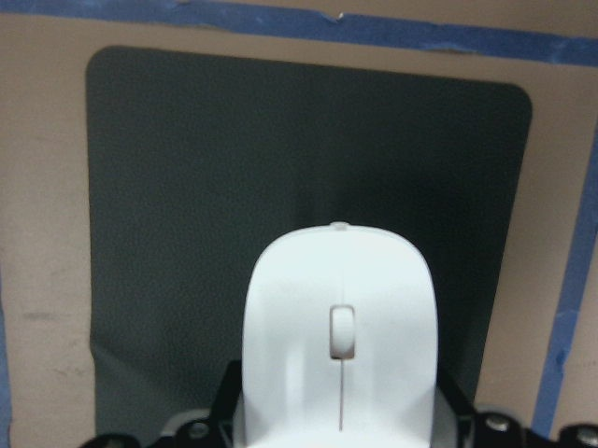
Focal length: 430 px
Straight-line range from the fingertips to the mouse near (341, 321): 1.7 in.
